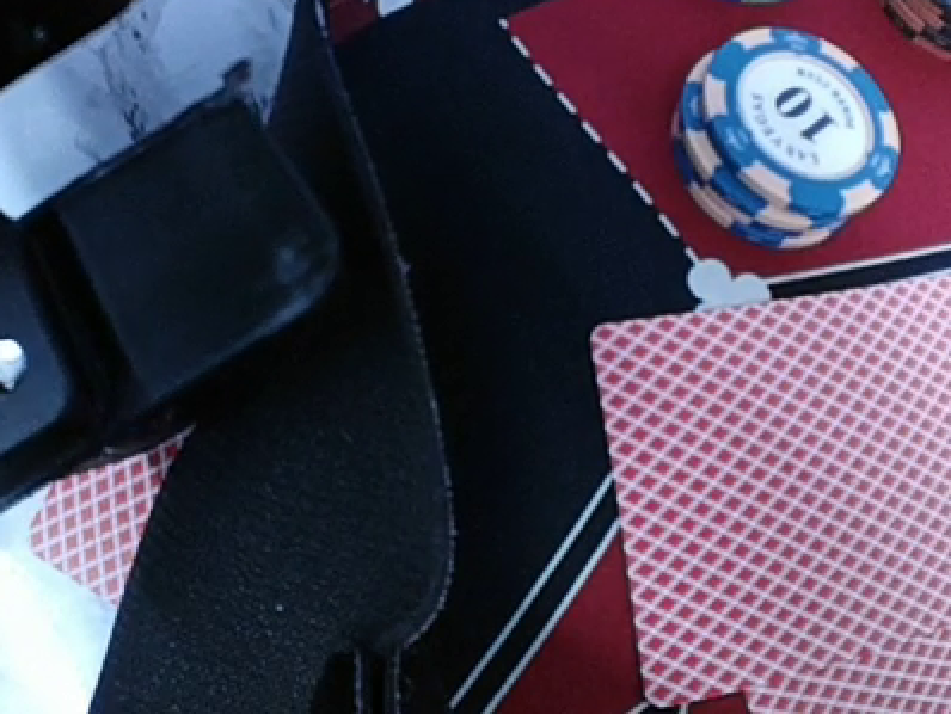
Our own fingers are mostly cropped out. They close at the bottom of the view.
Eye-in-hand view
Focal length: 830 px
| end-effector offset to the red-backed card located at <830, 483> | Right: 7.6cm; up: 0.3cm; forward: 3.0cm |
